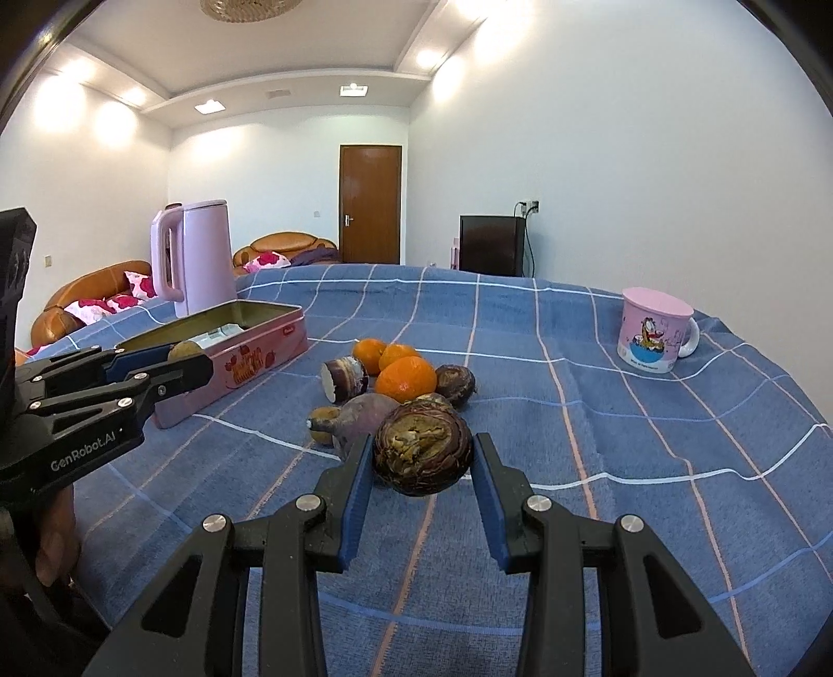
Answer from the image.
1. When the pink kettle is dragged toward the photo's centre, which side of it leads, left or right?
right
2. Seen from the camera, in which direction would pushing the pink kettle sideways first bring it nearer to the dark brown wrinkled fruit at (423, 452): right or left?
right
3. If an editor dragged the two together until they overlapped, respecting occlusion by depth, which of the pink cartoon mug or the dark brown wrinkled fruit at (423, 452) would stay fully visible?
the dark brown wrinkled fruit
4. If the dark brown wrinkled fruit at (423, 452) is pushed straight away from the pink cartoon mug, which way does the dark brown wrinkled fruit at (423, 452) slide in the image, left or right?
left
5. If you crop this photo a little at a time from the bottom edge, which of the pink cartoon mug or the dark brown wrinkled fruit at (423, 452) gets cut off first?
the dark brown wrinkled fruit
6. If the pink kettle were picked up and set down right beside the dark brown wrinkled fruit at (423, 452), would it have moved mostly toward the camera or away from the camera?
toward the camera
